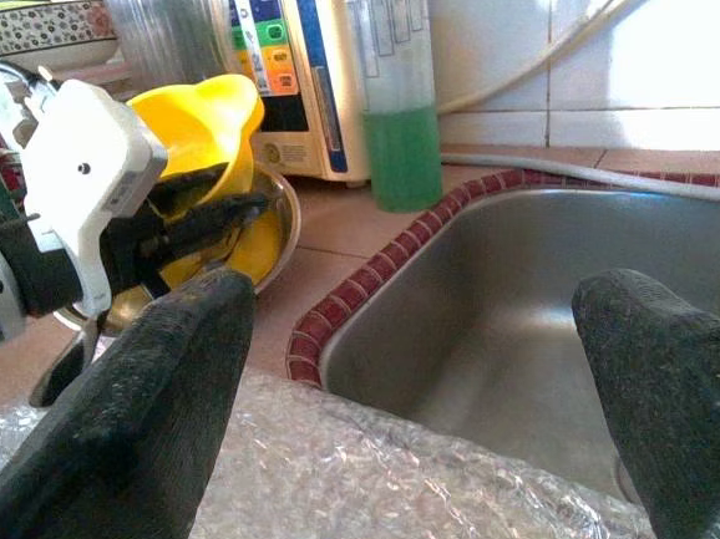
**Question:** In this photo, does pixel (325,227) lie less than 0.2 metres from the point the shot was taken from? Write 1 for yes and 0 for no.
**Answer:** 0

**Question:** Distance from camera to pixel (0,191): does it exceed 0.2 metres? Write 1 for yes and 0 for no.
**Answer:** 1

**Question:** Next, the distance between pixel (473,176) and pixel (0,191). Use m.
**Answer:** Roughly 0.418 metres

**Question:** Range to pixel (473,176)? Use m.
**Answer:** Roughly 0.476 metres

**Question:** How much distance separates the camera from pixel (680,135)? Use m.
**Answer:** Roughly 0.445 metres

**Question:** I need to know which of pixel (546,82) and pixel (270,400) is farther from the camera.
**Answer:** Pixel (546,82)

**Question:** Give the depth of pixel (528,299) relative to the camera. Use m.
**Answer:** Roughly 0.486 metres

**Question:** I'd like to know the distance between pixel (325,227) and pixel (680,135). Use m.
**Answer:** Roughly 0.334 metres

